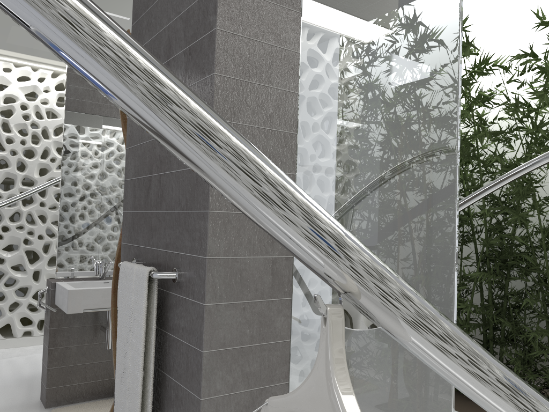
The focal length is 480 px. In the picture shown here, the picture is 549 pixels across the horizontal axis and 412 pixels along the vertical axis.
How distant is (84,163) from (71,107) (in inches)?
16.2

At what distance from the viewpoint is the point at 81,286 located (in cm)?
329

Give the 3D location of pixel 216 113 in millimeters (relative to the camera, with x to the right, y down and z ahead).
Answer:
(-56, -90, 461)

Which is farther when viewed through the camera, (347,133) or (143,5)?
(143,5)

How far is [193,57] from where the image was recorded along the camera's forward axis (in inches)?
59.3

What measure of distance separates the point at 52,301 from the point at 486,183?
14.1 feet

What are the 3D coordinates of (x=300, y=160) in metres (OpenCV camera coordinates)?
(0.09, -0.15, 1.56)

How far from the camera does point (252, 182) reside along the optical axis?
0.46 metres

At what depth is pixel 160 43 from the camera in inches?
69.1

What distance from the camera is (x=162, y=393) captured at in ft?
5.16

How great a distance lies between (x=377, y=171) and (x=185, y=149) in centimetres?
140

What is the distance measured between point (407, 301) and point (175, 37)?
55.1 inches

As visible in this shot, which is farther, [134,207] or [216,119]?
[134,207]

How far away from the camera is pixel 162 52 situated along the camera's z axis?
173 centimetres

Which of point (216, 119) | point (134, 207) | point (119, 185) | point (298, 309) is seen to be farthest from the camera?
point (119, 185)

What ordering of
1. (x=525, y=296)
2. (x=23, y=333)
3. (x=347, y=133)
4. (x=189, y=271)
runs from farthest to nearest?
(x=23, y=333)
(x=525, y=296)
(x=347, y=133)
(x=189, y=271)

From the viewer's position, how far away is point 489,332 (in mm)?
4400

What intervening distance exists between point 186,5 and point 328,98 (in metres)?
0.56

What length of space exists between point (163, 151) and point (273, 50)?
519 millimetres

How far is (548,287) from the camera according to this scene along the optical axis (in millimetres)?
3988

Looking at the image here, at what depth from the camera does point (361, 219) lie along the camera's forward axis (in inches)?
67.5

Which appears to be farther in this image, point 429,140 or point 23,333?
point 23,333

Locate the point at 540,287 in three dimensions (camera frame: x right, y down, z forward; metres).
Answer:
(2.30, 0.71, 4.11)
